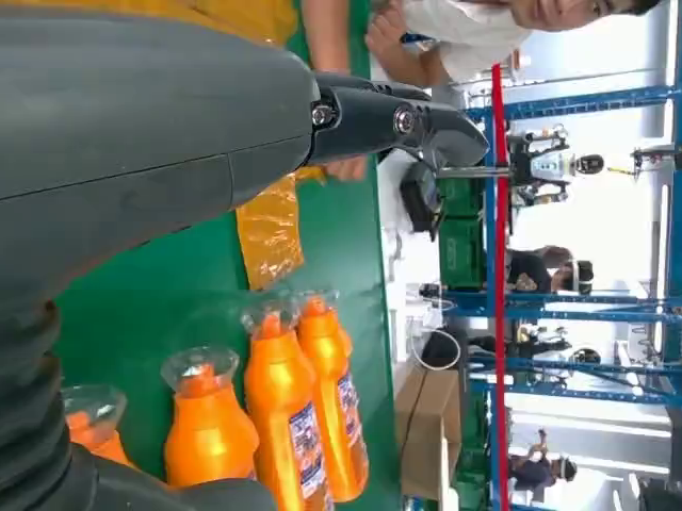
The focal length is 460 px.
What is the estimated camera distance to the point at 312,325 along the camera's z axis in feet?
1.84

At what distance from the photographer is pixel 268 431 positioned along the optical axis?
47.7 cm

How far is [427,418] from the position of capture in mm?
918

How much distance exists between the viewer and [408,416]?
3.053 feet

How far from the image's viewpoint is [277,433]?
47.7 centimetres

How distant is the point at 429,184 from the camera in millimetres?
1083
